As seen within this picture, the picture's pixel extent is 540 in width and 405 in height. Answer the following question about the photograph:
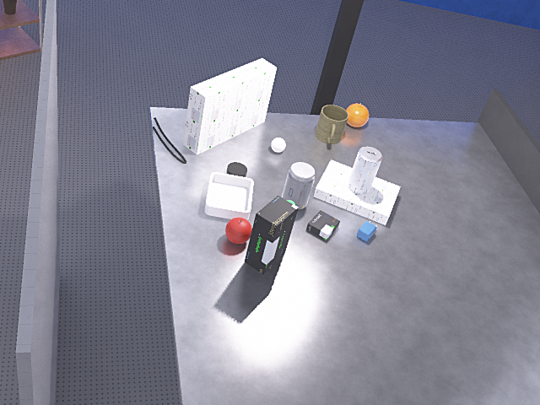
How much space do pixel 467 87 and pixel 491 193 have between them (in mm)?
2229

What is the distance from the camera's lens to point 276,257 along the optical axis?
1.69 m

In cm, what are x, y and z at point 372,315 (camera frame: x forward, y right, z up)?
(164.8, 24.3, -26.7)

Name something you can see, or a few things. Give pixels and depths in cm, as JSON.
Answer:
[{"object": "box", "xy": [228, 105], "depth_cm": 194.1}]

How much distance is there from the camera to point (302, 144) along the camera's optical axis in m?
2.10

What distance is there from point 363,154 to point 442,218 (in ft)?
1.04

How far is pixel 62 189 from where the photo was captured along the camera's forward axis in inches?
112.74

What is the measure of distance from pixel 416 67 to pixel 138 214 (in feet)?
7.15

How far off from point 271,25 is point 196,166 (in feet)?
8.37

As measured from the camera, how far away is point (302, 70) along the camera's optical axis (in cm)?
394.4

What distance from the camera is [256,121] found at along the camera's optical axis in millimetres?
2111

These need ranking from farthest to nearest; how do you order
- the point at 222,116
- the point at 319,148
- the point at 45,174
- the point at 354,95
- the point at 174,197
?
the point at 354,95 > the point at 319,148 > the point at 222,116 > the point at 174,197 > the point at 45,174

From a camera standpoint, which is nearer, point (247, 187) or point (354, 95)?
point (247, 187)

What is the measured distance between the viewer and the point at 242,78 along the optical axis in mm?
1940

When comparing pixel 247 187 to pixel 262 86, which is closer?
pixel 247 187

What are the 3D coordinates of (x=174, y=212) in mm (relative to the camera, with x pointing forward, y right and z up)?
(1778, -245, -25)

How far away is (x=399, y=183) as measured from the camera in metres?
2.05

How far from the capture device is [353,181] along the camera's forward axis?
190.6 centimetres
